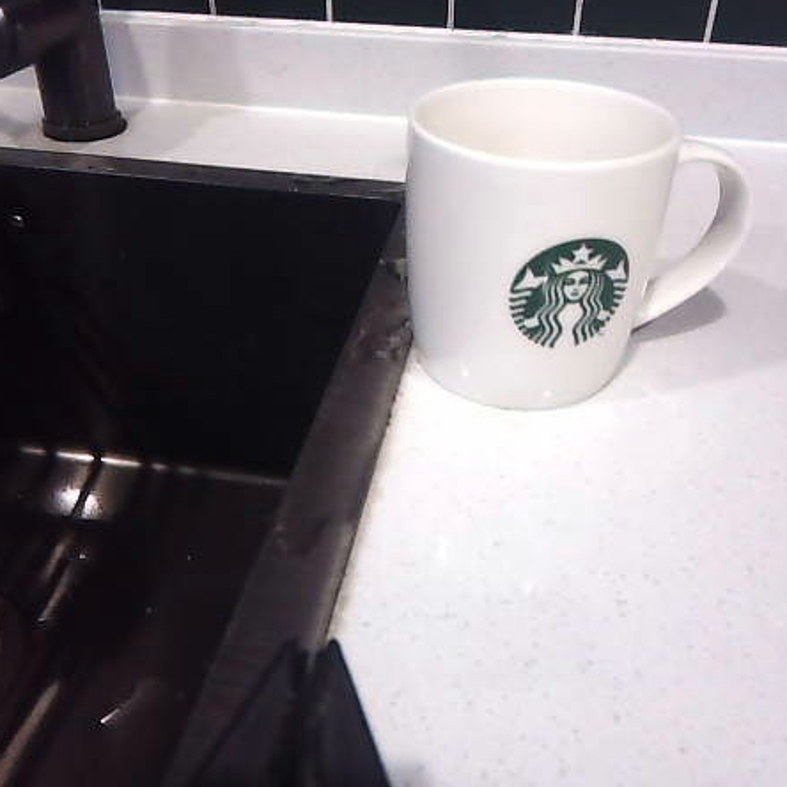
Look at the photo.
Prompt: Which direction, left or right, is a sideways-moving arm going if it passes over the mug before the faucet?
Response: left

Prompt: Which way would a fan aimed from the mug at the white handle push the air, left or right as seen by the camera?
Response: right

Prompt: Nudge the white handle a little rightward in the picture: are the faucet and the white handle then further apart or closer together?
Response: further apart

Prompt: If a waterline drawn on the image rose steadily from its bottom edge, which of the white handle or the faucet would it reach last?
Response: the faucet

Prompt: Reading the photo row by row from the top, which of the faucet or the mug would you reach first?
Response: the faucet

Prompt: For which would a laser rangefinder at the camera measure a shorter light flight time: the faucet or the mug?
Response: the mug

